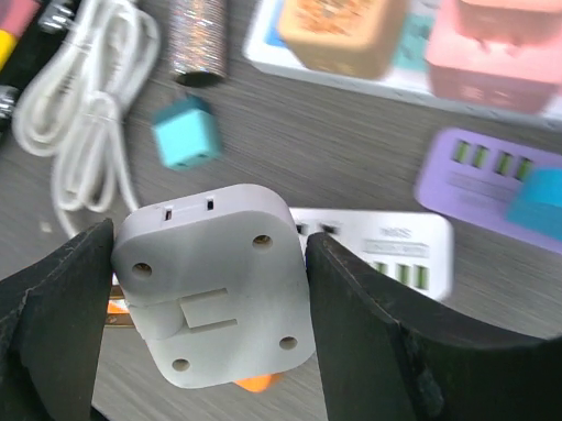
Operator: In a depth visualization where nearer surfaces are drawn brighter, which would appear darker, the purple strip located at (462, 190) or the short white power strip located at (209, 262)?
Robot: the purple strip
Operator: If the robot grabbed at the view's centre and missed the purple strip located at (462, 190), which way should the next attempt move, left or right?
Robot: right
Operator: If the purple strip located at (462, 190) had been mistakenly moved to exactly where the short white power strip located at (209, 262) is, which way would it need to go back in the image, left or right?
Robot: right
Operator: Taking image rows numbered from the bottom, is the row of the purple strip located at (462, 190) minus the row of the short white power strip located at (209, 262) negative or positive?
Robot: positive
